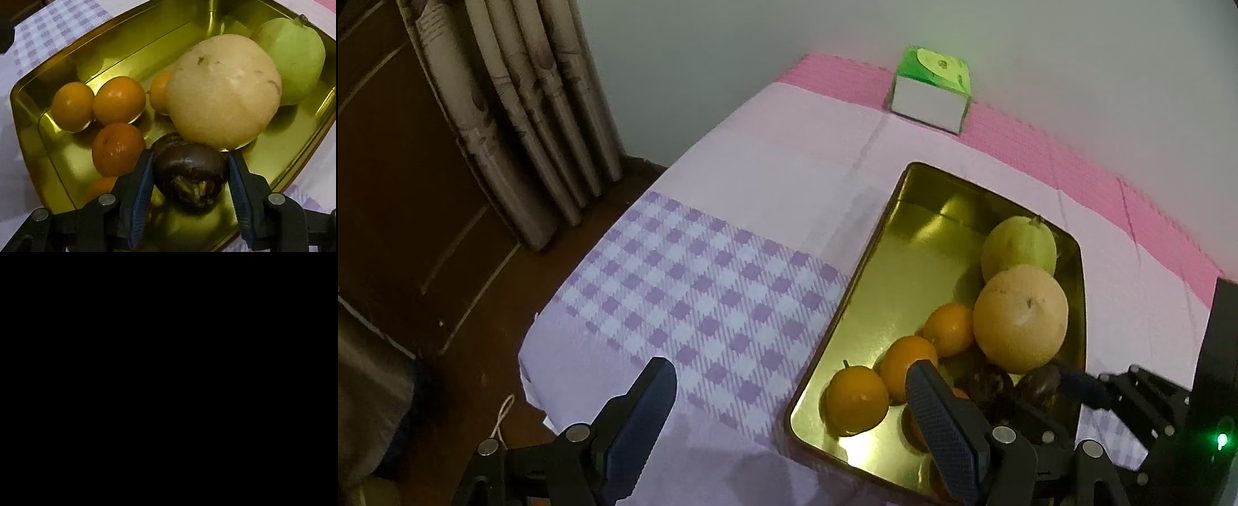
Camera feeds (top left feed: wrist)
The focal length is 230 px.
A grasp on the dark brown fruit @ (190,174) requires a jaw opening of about 3.4 centimeters.
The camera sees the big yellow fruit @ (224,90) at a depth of 10.3 centimeters.
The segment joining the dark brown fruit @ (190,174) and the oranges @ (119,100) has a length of 8.5 centimeters.
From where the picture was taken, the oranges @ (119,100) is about 15.6 centimeters away.
